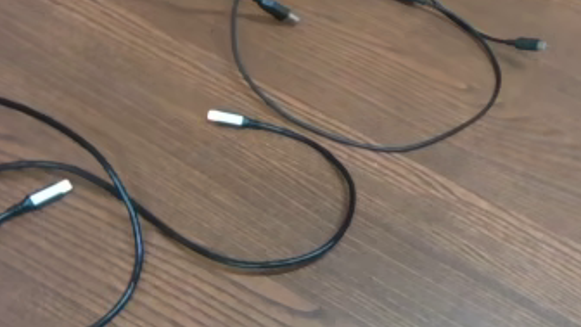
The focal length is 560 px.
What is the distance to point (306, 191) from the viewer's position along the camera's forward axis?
0.455 metres

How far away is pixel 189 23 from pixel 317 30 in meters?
0.122

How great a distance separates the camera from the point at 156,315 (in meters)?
0.385

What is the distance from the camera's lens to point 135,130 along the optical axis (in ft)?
1.572

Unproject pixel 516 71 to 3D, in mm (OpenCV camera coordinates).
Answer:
(235, -96, 565)

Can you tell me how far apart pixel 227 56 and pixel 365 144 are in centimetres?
15.5

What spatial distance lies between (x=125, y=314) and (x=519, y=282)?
0.289 metres

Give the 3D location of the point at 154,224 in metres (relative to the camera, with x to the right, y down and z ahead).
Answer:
(-0.096, 0.045, 0.427)

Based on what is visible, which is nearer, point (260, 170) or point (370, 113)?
point (260, 170)

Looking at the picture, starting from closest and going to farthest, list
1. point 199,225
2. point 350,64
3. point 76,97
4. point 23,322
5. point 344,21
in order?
point 23,322, point 199,225, point 76,97, point 350,64, point 344,21

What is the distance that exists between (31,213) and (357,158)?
0.809 ft

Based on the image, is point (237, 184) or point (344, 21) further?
point (344, 21)

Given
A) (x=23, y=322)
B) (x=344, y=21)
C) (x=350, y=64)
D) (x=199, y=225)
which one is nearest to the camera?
(x=23, y=322)

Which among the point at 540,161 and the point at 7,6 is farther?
the point at 7,6

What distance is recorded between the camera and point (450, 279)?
0.415 m

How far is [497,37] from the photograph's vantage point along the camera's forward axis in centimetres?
58.7

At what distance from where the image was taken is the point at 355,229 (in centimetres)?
43.7

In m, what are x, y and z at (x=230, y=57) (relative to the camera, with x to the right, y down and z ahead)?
(-0.052, -0.096, 0.539)

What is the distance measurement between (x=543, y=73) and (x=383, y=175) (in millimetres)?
238

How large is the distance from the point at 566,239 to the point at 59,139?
41.7cm

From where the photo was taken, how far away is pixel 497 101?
536 mm

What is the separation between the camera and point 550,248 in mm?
437

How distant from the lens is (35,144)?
1.520 feet
